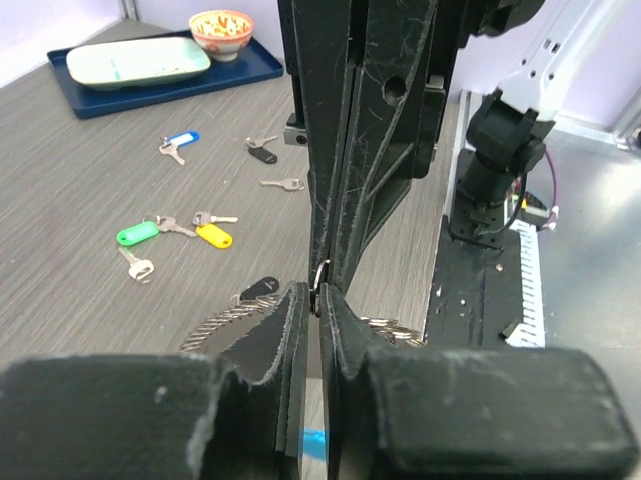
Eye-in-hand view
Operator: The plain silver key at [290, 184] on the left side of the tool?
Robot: Yes
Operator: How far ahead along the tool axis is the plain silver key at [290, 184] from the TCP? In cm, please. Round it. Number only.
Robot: 32
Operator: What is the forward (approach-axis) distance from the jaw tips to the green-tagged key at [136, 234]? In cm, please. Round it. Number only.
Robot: 21
